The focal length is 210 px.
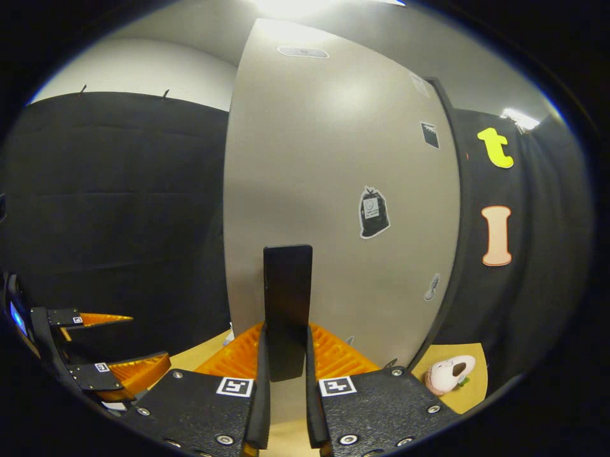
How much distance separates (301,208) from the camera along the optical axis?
14.5 cm

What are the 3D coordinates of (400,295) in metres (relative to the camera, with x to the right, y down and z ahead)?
(0.095, 0.073, 0.174)

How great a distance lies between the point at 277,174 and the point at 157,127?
658 millimetres

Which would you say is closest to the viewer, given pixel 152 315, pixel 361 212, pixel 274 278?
pixel 274 278

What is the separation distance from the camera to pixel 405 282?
0.568 ft

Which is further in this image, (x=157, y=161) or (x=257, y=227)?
(x=157, y=161)

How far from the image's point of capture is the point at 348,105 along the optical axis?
0.148 metres

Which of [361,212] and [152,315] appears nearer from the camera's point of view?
[361,212]

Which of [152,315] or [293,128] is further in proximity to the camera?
[152,315]

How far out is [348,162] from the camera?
5.93 inches

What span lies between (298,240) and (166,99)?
0.767 metres

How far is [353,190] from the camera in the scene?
0.502 feet

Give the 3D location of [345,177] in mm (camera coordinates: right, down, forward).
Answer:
(32, -45, 151)

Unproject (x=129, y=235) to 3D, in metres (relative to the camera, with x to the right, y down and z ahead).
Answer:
(-0.527, 0.021, 0.448)

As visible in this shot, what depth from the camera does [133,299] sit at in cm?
44.5

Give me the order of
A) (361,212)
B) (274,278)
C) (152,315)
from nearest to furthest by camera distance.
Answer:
(274,278)
(361,212)
(152,315)

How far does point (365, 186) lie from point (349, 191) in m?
0.016

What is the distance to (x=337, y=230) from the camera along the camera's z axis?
15.3cm

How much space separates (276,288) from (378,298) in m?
0.103

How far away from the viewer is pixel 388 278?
169 millimetres

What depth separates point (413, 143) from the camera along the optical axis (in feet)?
0.533

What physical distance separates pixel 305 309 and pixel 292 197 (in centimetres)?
8.8

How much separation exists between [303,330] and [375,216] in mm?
114
